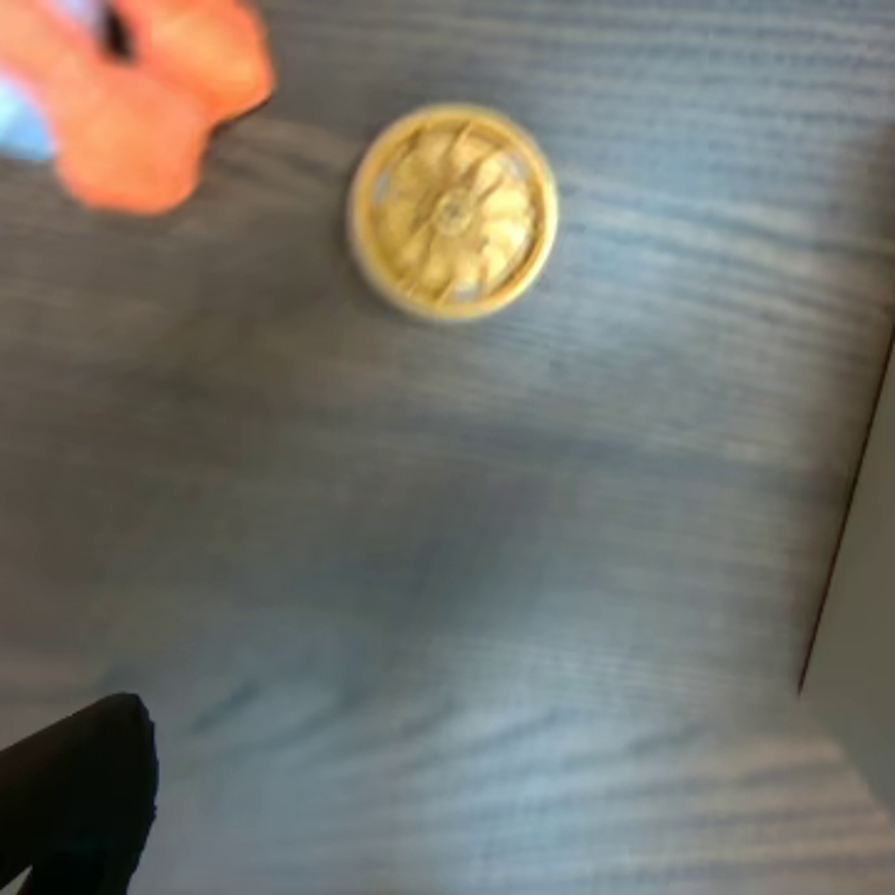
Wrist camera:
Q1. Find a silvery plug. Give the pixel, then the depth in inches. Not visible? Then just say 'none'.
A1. none

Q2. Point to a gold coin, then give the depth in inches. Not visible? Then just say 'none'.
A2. (x=453, y=210), 7.8 inches

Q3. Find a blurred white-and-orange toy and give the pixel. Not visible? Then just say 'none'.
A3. (x=130, y=113)

